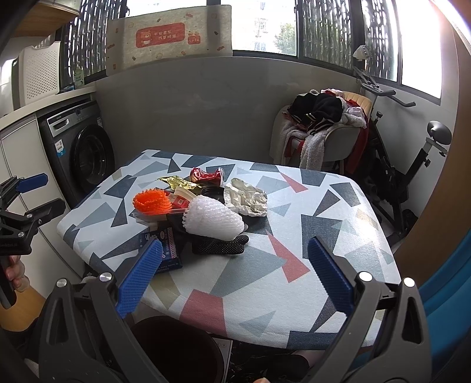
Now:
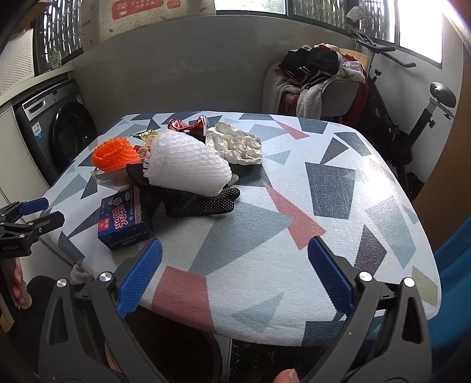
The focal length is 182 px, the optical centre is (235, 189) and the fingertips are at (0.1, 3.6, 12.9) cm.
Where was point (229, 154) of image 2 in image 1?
[242, 208]
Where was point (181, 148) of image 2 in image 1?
[213, 212]
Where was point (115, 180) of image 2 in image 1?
[151, 220]
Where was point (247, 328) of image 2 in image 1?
[249, 333]
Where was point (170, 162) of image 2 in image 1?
[205, 221]
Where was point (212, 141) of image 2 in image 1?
[229, 196]
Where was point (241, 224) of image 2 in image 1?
[248, 263]
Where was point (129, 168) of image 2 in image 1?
[169, 217]
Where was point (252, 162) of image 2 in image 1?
[259, 215]
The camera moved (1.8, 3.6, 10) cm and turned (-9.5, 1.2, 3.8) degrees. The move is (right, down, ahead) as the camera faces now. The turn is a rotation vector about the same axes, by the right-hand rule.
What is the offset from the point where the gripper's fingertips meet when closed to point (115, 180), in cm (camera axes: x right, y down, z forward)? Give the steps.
Same point in image 1: (151, 220)
Lens distortion: too large to triangulate
Depth ≈ 24.9 cm
Right of the camera ≈ -19.6 cm
Down from the camera ≈ -1.4 cm
From the fingertips = (right, down, depth) - fingertips = (-19.6, -1.4, 24.9) - (0.1, 3.6, 12.9) = (-19.7, -5.0, 12.0) cm
Between the fingers? no
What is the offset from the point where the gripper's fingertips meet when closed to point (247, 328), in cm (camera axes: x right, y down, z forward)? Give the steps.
Same point in image 1: (249, 333)
Lens distortion: too large to triangulate
Depth ≈ 15.4 cm
Right of the camera ≈ 1.2 cm
Down from the camera ≈ 15.1 cm
From the fingertips = (right, down, depth) - fingertips = (1.2, 15.1, 15.4) - (0.1, 3.6, 12.9) = (1.1, 11.5, 2.5) cm
Between the fingers? no
